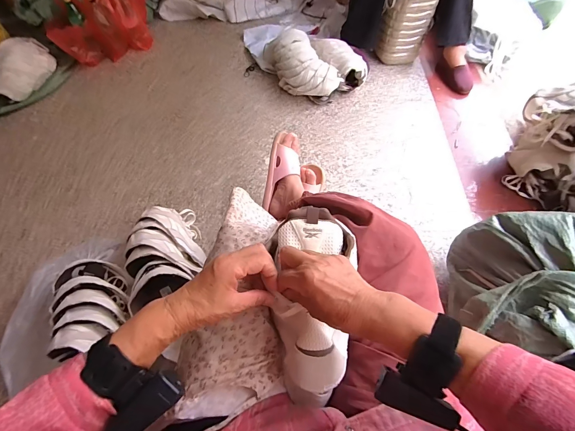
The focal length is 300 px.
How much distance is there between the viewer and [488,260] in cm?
65.8

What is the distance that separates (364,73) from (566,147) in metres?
0.66

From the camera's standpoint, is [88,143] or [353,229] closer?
[353,229]

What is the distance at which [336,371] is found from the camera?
1.136 feet

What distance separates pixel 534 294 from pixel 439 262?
0.979ft

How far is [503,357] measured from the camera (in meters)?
0.24

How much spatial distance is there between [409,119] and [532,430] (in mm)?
1123

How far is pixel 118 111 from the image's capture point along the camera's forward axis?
1.23 m

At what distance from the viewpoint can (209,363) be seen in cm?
36.8

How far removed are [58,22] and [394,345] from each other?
1730 mm

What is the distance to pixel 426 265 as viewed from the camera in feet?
1.38

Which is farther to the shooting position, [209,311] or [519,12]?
[519,12]

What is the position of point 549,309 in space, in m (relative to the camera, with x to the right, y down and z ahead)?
(0.460, 0.165, 0.529)

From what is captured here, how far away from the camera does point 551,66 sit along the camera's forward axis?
1.26 m

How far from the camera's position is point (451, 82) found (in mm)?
1212

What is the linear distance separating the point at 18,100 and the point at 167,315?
1.43m

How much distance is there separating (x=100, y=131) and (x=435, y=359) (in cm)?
132.6

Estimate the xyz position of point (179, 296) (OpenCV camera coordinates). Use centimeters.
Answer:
(-11.9, 9.0, 33.1)

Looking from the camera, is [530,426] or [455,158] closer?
[530,426]

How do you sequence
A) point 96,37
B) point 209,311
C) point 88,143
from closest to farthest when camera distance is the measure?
point 209,311 → point 88,143 → point 96,37

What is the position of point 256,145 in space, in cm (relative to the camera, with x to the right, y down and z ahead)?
(-11.3, -25.7, 110.9)

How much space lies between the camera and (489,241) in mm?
665

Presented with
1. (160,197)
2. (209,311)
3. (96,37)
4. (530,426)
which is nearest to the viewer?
(530,426)
